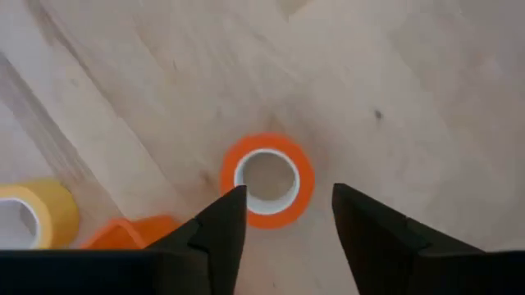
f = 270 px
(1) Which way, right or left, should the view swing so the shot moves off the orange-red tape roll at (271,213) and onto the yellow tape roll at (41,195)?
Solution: left
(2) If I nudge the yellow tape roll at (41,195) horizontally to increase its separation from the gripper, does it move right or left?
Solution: left
